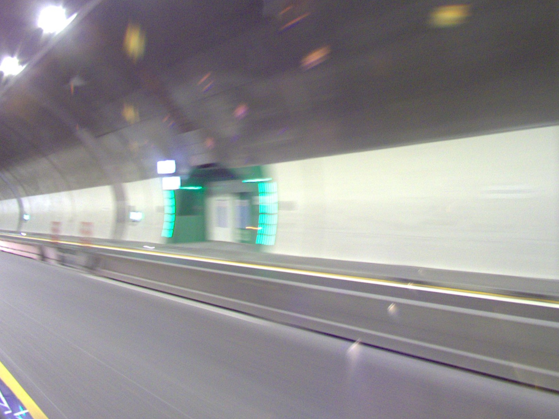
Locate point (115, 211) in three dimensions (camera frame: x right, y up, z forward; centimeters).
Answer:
(-934, -13, 1965)

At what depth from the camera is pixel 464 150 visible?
811 cm

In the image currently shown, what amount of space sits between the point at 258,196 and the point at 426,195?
572 centimetres

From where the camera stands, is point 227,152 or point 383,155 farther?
point 227,152

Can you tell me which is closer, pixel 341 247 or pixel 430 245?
pixel 430 245

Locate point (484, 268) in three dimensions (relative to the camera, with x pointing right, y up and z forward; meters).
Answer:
(4.48, -1.26, 7.75)

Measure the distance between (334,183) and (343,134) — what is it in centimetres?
141

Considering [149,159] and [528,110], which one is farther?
[149,159]

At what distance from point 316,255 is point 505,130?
18.4ft

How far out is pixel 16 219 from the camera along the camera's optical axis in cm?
3296

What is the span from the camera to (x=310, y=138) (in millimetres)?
10402

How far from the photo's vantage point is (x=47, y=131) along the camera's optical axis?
1912 centimetres

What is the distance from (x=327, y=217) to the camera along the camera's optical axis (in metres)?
10.6

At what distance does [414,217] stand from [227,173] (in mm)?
8111

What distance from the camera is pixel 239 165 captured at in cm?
1268

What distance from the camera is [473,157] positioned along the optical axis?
8.03 m

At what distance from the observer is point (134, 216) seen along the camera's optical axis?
1827 cm

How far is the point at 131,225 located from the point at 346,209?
12730 mm

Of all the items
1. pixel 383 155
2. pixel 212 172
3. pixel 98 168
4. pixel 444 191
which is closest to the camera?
pixel 444 191

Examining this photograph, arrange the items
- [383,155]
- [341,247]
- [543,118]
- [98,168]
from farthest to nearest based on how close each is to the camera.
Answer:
[98,168], [341,247], [383,155], [543,118]

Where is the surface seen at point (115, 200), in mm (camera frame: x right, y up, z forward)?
(-9290, 478, 19572)

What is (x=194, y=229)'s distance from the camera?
51.6 ft

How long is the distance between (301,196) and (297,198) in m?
0.18
